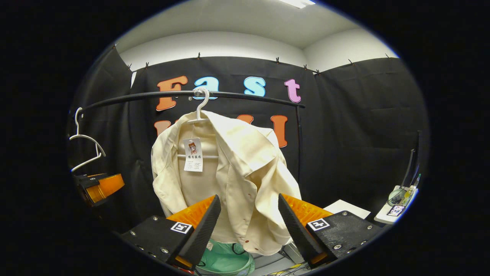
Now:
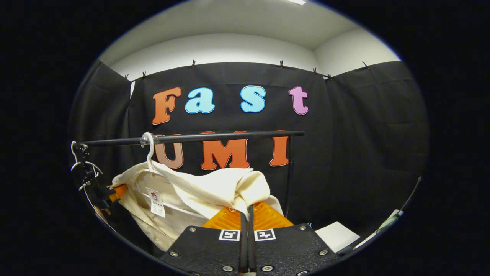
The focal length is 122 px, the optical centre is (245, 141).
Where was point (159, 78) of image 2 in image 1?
[164, 68]
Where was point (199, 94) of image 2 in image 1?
[205, 82]
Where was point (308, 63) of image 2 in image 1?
[299, 61]
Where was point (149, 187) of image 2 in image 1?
[188, 138]
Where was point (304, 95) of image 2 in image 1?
[297, 86]
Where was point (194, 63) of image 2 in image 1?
[199, 55]
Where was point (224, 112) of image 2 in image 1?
[229, 98]
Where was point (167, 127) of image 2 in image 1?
[173, 112]
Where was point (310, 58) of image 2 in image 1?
[300, 56]
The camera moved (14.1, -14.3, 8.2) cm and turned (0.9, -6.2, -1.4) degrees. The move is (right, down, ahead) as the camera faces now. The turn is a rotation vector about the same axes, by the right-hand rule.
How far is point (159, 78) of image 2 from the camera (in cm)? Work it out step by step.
Match in image 1: (164, 68)
Lens distortion: too large to triangulate
Depth ≈ 77.8 cm
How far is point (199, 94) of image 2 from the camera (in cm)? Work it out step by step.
Match in image 1: (205, 82)
Lens distortion: too large to triangulate
Depth ≈ 87.1 cm
